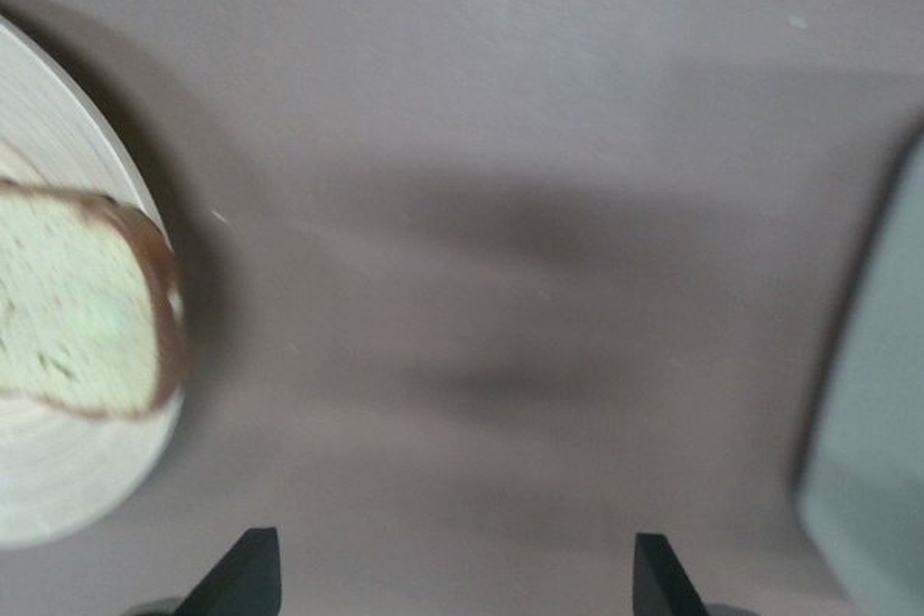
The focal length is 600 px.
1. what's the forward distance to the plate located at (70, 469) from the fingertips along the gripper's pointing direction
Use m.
0.170 meters
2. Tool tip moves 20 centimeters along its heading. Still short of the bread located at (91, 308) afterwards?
no
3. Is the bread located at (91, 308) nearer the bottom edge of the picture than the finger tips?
no
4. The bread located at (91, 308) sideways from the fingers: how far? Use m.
left by 0.186 meters
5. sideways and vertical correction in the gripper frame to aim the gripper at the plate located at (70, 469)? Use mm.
left by 230 millimeters and down by 40 millimeters
